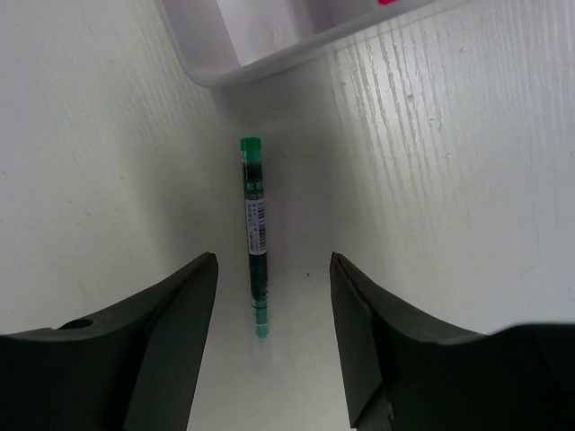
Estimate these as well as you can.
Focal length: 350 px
What distance is point (x=262, y=54) from the camera at?
[A] 10.8 in
[B] 6.0 in
Answer: B
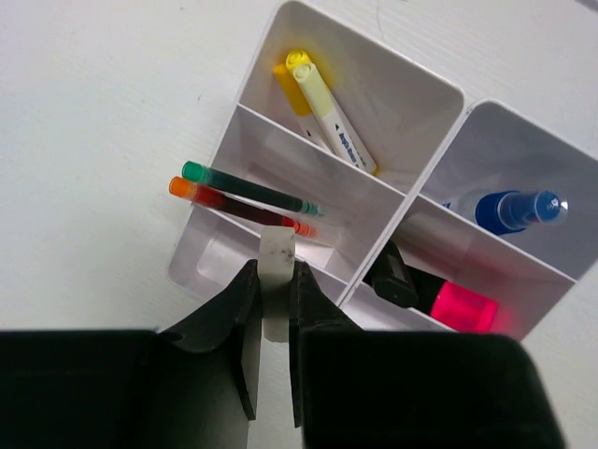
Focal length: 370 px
What distance is point (x=49, y=346) from the camera at?
[A] 2.7 in
[B] 4.0 in
[C] 1.9 in
[D] 1.3 in
Answer: D
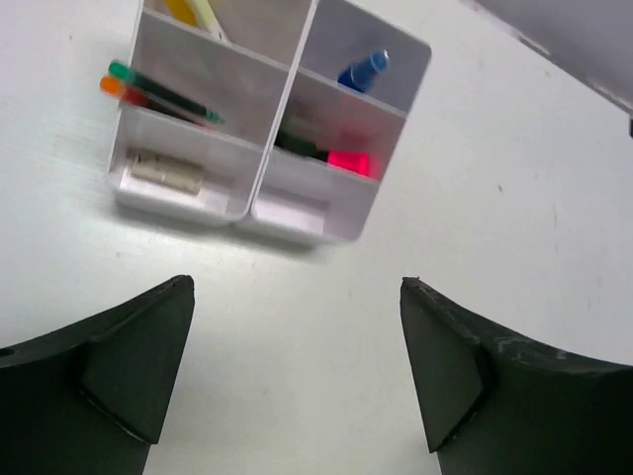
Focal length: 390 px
What distance is point (x=538, y=42) from the camera at?
[A] 22.4 in
[B] 14.3 in
Answer: A
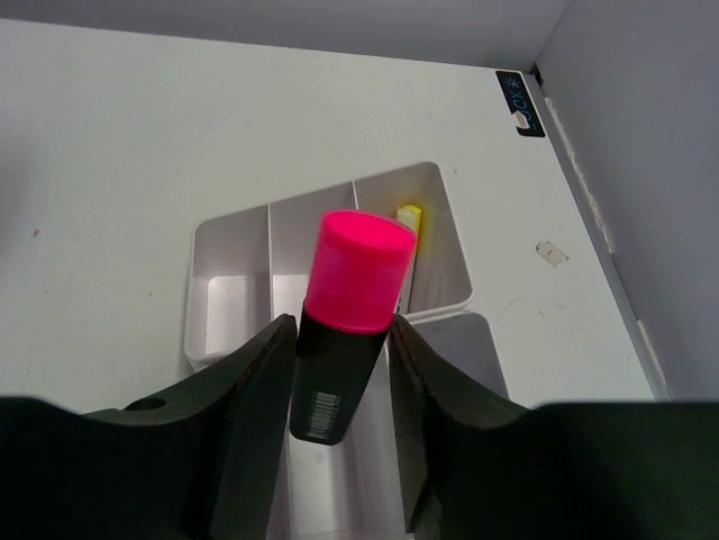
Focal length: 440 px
What distance is point (x=166, y=399) from the camera at?
[A] 10.1 in
[B] 3.1 in
[C] 5.6 in
[D] 1.7 in
Answer: B
